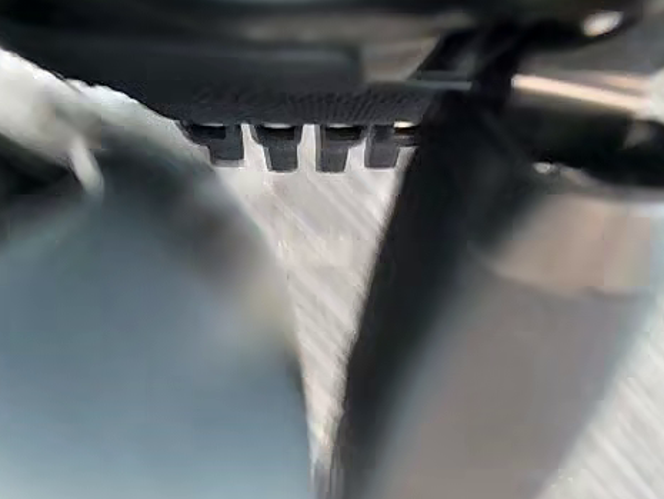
Estimate the distance from the camera to pixel (302,275).
[1] 63 cm
[2] 109 cm
=> [1] 63 cm
Pixel (129,200) and pixel (504,439): which of them is farther from the lens?
[1] pixel (504,439)
[2] pixel (129,200)
=> [2] pixel (129,200)
What depth does the camera see pixel (0,165) at?
[1] 17 cm
[2] 9 cm
=> [2] 9 cm
What's the depth to pixel (104,202)?
[1] 10 cm
[2] 6 cm
=> [1] 10 cm
What distance is pixel (13,358) from the camera at?
[1] 10 cm
[2] 15 cm
=> [1] 10 cm
